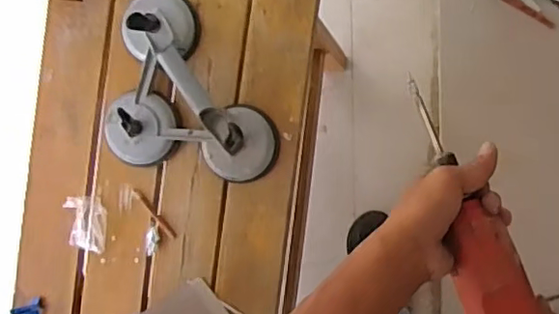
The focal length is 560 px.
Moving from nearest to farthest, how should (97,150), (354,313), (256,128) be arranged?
(354,313)
(256,128)
(97,150)

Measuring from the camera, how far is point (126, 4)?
2.947ft

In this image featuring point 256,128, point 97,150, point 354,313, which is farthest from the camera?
point 97,150

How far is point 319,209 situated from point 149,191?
17.57 inches

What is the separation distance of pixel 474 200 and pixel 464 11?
2.770 feet

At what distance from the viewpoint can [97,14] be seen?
921 mm

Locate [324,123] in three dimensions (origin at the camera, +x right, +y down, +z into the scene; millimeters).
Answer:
(108, -76, 1274)

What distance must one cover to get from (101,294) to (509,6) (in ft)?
3.180

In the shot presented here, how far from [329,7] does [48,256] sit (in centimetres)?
74.1

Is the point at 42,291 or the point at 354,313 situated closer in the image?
the point at 354,313

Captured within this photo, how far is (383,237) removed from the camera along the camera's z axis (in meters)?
0.422

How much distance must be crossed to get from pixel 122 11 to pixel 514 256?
0.686 meters

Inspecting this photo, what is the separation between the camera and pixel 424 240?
429mm

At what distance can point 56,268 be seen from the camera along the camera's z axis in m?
0.944

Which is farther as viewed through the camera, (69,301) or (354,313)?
(69,301)

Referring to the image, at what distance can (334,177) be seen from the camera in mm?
1249

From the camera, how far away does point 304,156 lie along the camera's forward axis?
1029 millimetres

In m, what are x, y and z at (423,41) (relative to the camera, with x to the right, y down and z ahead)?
(0.327, -0.263, 1.236)

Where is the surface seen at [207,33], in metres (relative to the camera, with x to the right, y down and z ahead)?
(-0.100, -0.183, 0.883)

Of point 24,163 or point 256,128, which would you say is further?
point 24,163

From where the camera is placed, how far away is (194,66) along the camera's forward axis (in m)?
0.883

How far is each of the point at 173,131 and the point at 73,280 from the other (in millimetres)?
282

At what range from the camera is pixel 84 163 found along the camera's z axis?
3.028 feet
